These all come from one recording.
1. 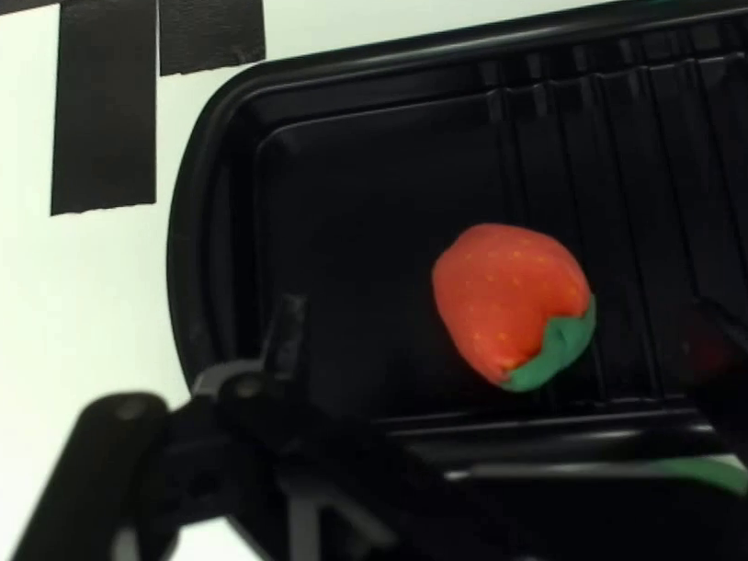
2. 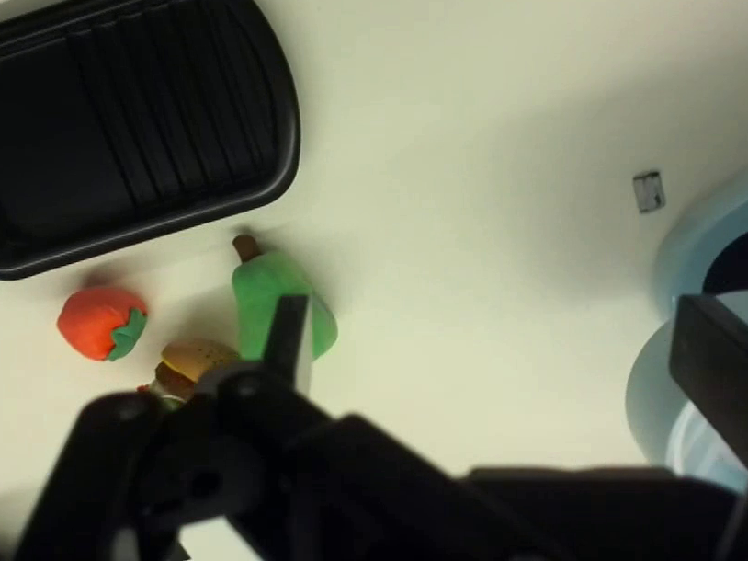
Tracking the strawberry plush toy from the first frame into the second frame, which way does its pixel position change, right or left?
left
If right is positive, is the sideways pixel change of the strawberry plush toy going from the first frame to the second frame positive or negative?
negative
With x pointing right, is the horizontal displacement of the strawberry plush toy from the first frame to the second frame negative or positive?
negative
